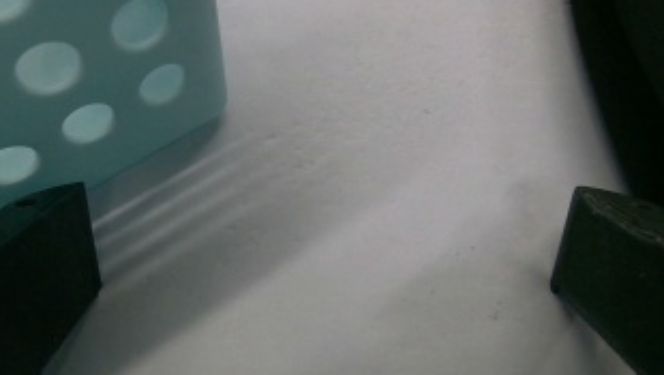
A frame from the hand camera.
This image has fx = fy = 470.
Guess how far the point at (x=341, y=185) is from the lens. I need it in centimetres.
10.5 centimetres.

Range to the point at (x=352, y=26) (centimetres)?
12.6 centimetres.

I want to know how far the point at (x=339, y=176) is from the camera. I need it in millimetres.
106 millimetres.

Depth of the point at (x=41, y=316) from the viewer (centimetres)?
6.5 centimetres.

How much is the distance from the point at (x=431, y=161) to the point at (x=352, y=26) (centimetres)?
4.4 centimetres.

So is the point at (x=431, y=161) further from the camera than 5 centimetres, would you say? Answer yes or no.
Yes.

